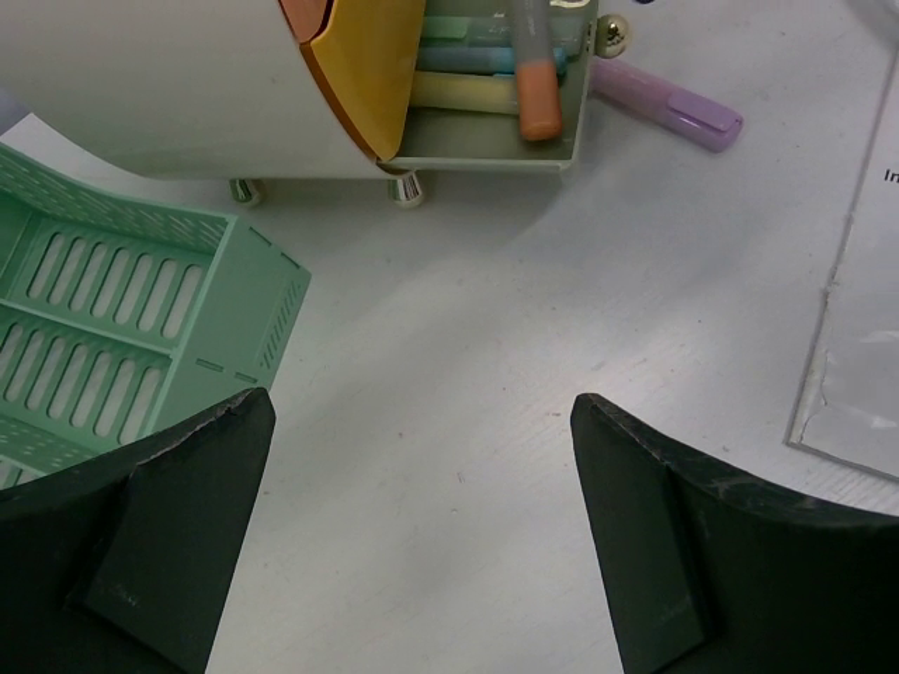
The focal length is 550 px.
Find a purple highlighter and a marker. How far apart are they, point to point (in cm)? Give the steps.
Purple highlighter: pixel (681, 111), depth ≈ 33.2 cm
Marker: pixel (528, 83), depth ≈ 31.7 cm
Gap in the image plane ≈ 9.6 cm
Depth gap = 33.2 - 31.7 = 1.5 cm
Total distance = sqrt(gap in the image plane^2 + depth gap^2) = sqrt(9.6^2 + 1.5^2) = 9.7 cm
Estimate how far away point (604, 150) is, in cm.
35.4
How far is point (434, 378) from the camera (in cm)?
34.2
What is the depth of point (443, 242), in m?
0.37
